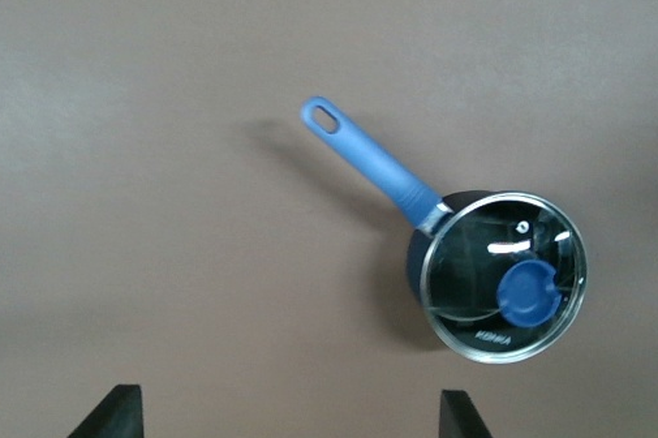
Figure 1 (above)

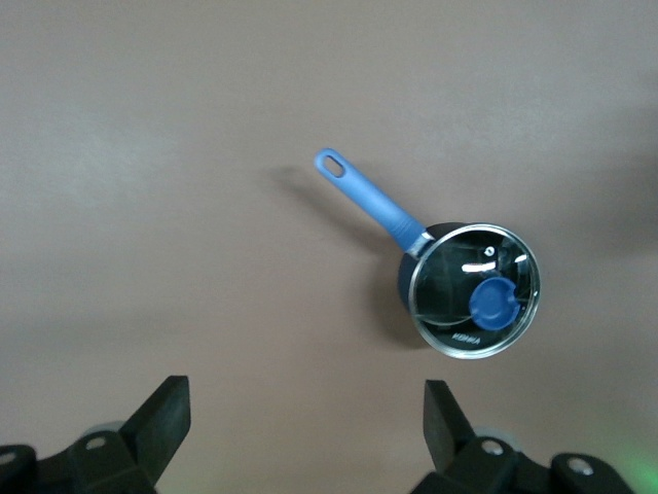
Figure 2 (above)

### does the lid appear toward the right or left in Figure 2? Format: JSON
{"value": "right"}

